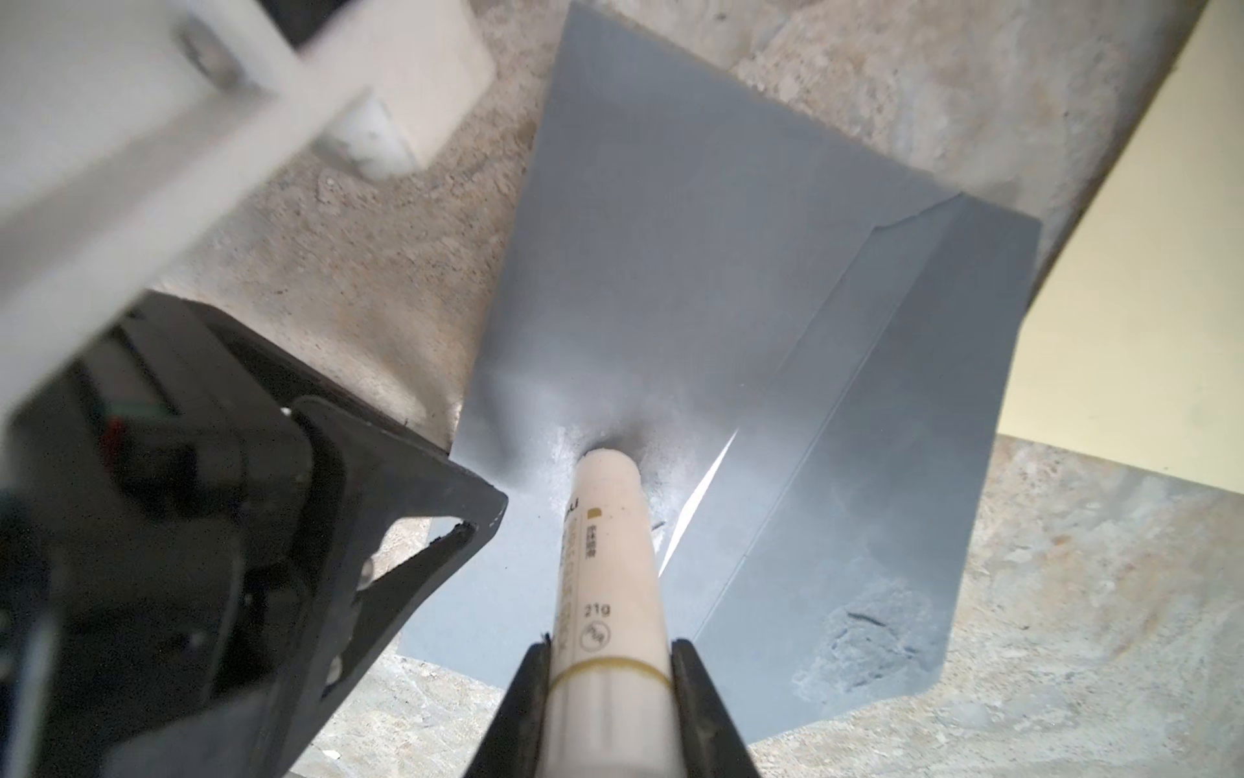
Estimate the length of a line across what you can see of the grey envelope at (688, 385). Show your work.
Real span: about 16.4 cm
Endpoints: (485, 330), (987, 466)
Apparent span = sqrt((987 - 485)^2 + (466 - 330)^2) = 520 px
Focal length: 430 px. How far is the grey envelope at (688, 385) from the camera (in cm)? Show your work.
Depth = focal length * real span / apparent span = 430 * 16.4 / 520 = 13.6 cm
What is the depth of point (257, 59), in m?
0.052
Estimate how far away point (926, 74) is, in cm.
10.8
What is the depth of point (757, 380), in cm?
13.5
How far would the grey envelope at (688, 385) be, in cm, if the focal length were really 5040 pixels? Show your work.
Depth = focal length * real span / apparent span = 5040 * 16.4 / 520 = 159.0 cm
